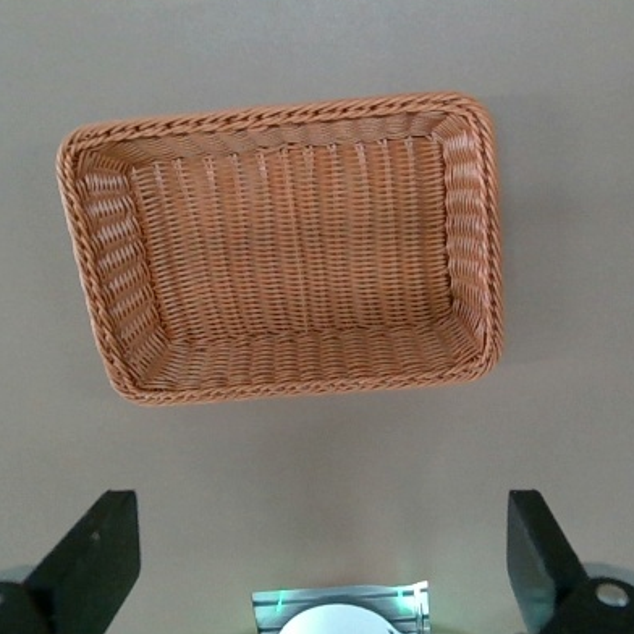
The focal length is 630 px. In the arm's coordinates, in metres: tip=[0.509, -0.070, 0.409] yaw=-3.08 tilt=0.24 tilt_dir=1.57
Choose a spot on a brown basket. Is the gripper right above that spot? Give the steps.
Brown basket: at (303, 248)
Where the gripper would land: (358, 191)
Gap right in the picture ≈ -0.051 m
Gap up in the picture ≈ -0.051 m
Picture right, in the arm's axes = (cos(yaw), sin(yaw)) = (cos(-3.08), sin(-3.08)) = (-0.998, -0.062)
Picture up, in the arm's axes = (-sin(yaw), cos(yaw)) = (0.062, -0.998)
Move = gap right × picture right + gap up × picture up = -0.051 × (-0.998, -0.062) + (-0.051) × (0.062, -0.998) = (0.048, 0.054) m
Goal = tip + move = (0.509, -0.070) + (0.048, 0.054) = (0.557, -0.016) m
Length of the move = √(0.048² + 0.054²) = 0.072 m
Lined up (within 0.02 m)? 0.072 ≥ 0.02, so no
